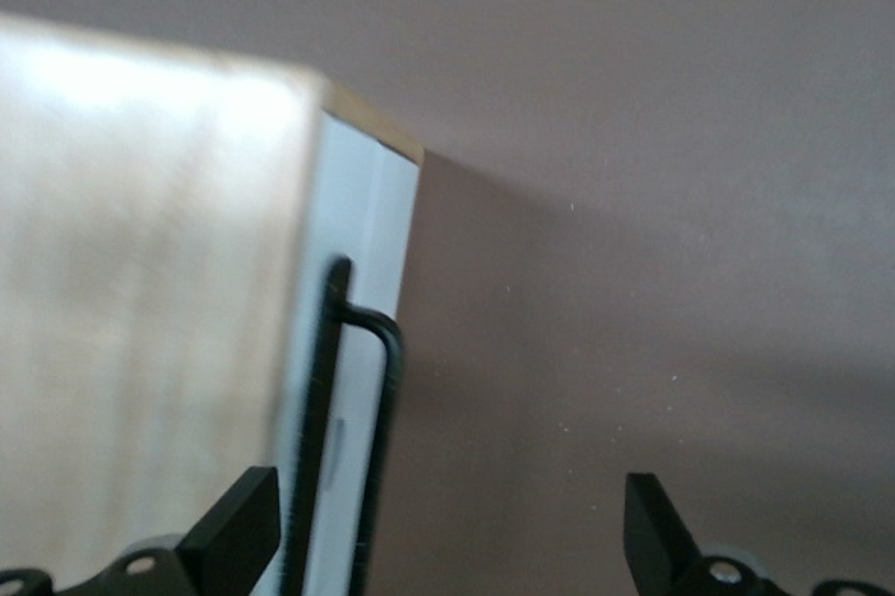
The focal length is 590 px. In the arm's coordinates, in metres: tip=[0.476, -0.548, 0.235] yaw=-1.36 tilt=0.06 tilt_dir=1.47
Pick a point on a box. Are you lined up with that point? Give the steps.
Box: pixel (138, 294)
Going straight down, the gripper lands at: (495, 349)
Offset right in the picture ≈ -0.111 m
Offset up in the picture ≈ 0.058 m
Picture right, in the arm's axes = (cos(yaw), sin(yaw)) = (cos(-1.36), sin(-1.36)) = (0.209, -0.978)
Picture up, in the arm's axes = (-sin(yaw), cos(yaw)) = (0.978, 0.209)
Move = offset right × picture right + offset up × picture up = -0.111 × (0.209, -0.978) + 0.058 × (0.978, 0.209) = (0.034, 0.121) m
New position = tip + move = (0.476, -0.548) + (0.034, 0.121) = (0.510, -0.427) m
Distance to move = √(0.034² + 0.121²) = 0.126 m
Lined up (within 0.02 m)? 0.126 ≥ 0.02, so no
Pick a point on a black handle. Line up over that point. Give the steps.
Black handle: pixel (383, 422)
Going straight down, the gripper lands at: (495, 349)
Offset right in the picture ≈ -0.039 m
Offset up in the picture ≈ -0.002 m
Picture right, in the arm's axes = (cos(yaw), sin(yaw)) = (cos(-1.36), sin(-1.36)) = (0.209, -0.978)
Picture up, in the arm's axes = (-sin(yaw), cos(yaw)) = (0.978, 0.209)
Move = offset right × picture right + offset up × picture up = -0.039 × (0.209, -0.978) + (-0.002) × (0.978, 0.209) = (-0.010, 0.038) m
New position = tip + move = (0.476, -0.548) + (-0.010, 0.038) = (0.466, -0.510) m
Distance to move = √((-0.010)² + 0.038²) = 0.039 m
Lined up before the move (within 0.02 m)? 0.039 ≥ 0.02, so no
